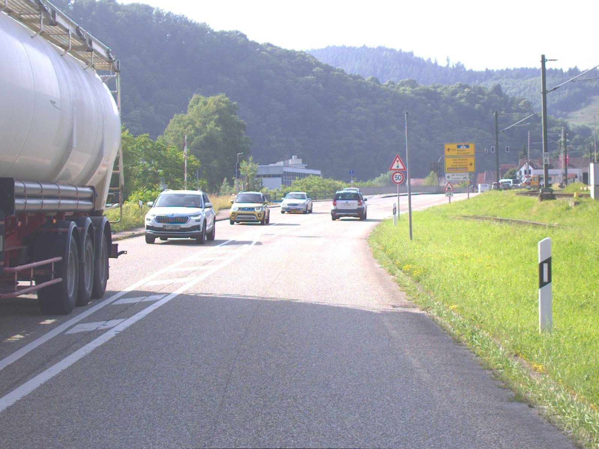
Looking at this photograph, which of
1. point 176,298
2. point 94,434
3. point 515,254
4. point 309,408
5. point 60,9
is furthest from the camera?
point 515,254

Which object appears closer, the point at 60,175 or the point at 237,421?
the point at 237,421

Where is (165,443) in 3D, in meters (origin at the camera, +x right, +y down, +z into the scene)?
(-0.81, 1.32, 7.74)

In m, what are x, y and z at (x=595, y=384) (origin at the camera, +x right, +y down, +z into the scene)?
(2.11, 1.14, 9.19)

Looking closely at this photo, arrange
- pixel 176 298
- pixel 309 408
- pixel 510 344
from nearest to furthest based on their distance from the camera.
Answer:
pixel 309 408, pixel 510 344, pixel 176 298

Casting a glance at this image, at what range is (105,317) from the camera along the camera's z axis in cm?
1535

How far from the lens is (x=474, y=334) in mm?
13634

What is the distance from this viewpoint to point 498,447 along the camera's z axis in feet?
25.7

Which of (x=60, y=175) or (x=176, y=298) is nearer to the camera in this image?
(x=60, y=175)

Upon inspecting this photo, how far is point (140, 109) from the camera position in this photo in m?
22.1

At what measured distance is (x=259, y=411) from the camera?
905 cm

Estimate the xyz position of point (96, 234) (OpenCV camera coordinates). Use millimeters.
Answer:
(-2821, 132, 17813)

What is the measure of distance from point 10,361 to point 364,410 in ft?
12.5

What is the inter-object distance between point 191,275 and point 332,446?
15.7 m

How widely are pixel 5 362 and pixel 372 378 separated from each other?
3285 millimetres

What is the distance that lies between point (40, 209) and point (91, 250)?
324cm

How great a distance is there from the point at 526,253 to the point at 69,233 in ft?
36.4

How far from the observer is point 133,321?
15.0 meters

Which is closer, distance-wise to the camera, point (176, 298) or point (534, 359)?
point (534, 359)

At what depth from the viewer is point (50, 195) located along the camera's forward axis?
48.0ft

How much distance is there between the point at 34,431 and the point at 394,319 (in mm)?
7976

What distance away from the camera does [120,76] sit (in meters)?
22.1

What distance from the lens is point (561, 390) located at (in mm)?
9427
